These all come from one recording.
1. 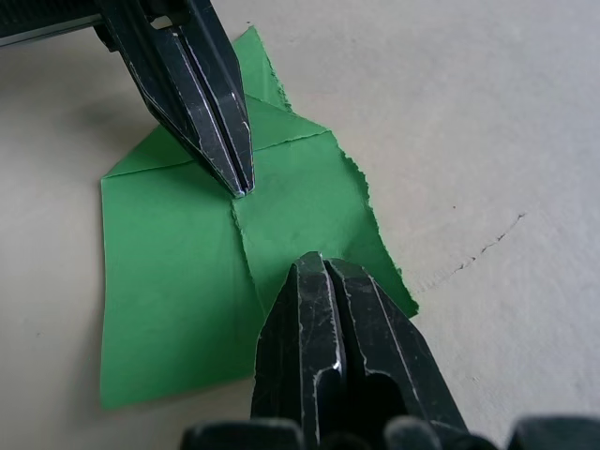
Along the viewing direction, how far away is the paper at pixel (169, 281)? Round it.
Approximately 0.10 metres.
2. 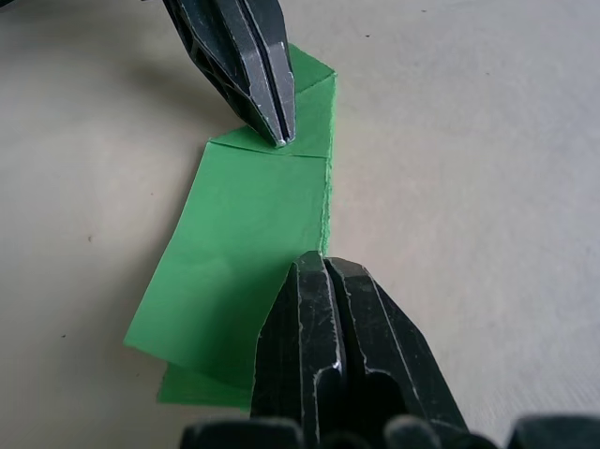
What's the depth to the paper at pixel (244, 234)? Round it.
That's 0.11 metres.
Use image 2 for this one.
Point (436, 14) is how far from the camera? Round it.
0.16 metres.
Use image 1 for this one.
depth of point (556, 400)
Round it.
Its depth is about 0.09 metres.
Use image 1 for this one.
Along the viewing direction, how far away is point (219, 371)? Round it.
It's about 0.09 metres away.
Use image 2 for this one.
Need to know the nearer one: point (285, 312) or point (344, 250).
Point (285, 312) is closer.
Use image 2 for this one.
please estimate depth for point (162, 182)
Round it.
0.12 metres, roughly.
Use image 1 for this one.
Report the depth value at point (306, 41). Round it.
0.16 metres from the camera.
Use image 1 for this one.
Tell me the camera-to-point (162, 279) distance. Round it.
Looks like 0.11 metres.
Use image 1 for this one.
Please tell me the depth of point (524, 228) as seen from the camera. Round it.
The camera is 0.11 metres from point (524, 228).
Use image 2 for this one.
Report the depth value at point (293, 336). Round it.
Depth: 0.06 metres.
